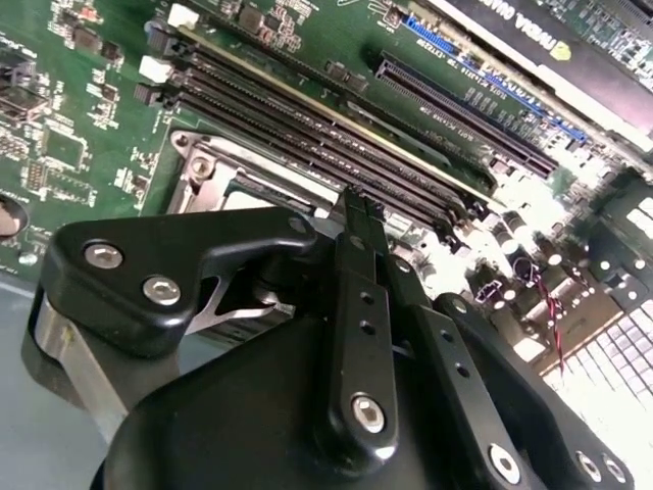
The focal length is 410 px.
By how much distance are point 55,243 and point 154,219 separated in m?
0.02

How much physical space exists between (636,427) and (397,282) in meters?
0.33

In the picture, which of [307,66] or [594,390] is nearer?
[307,66]

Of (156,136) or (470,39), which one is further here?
(156,136)

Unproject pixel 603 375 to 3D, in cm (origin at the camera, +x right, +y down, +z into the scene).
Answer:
(19.7, 9.4, 28.3)

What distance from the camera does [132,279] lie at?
7.1 cm

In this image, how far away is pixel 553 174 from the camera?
0.18 meters

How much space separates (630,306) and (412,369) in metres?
0.16

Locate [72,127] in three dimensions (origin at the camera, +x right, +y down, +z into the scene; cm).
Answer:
(-10.8, -5.0, 17.2)

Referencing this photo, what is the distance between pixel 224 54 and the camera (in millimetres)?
126

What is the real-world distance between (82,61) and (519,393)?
0.19 metres

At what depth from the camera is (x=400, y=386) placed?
0.08 metres

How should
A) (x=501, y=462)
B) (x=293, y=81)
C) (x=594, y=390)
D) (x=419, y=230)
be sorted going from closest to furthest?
1. (x=501, y=462)
2. (x=293, y=81)
3. (x=419, y=230)
4. (x=594, y=390)

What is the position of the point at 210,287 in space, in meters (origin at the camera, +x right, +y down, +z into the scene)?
(-0.027, 0.010, 0.094)

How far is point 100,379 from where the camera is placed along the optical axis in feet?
0.21

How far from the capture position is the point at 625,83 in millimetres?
95

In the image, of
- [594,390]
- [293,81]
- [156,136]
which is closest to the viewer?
[293,81]

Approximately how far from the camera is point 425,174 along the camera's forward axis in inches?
7.11

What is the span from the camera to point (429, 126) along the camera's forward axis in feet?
0.56

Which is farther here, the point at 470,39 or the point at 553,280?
the point at 553,280

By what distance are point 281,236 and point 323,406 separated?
1.98 inches

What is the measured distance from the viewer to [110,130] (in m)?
0.17

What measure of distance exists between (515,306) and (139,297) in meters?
0.21
